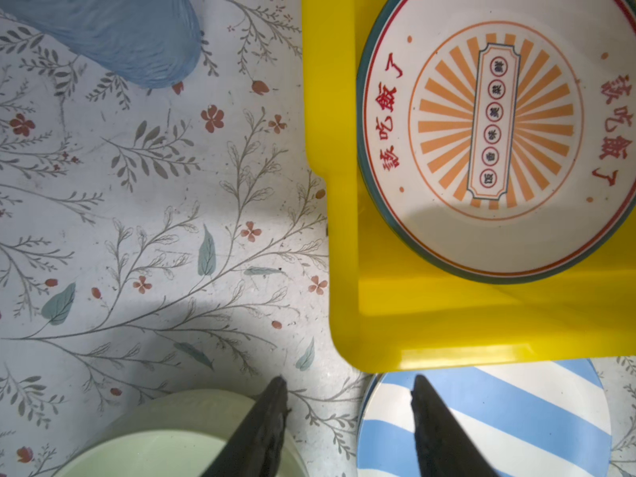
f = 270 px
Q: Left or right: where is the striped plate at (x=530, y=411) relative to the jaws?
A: Right.
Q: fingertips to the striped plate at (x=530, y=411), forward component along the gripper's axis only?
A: 7.4 cm.
